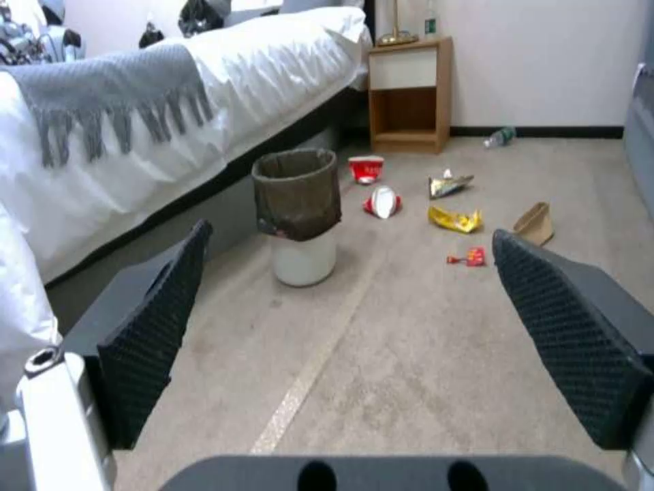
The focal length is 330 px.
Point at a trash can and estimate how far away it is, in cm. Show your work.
Position in the image: (296, 181)
Endpoints: (257, 222), (341, 213)
Apparent size = sqrt((341 - 257)**2 + (222 - 213)**2) = 84 px
Real size ~ 23.7 cm
Distance from the camera = focal length * real size / apparent size = 330 * 23.7 / 84 = 93.1 cm
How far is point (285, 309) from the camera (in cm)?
91.1
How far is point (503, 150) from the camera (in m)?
1.695
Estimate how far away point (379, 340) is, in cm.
77.3
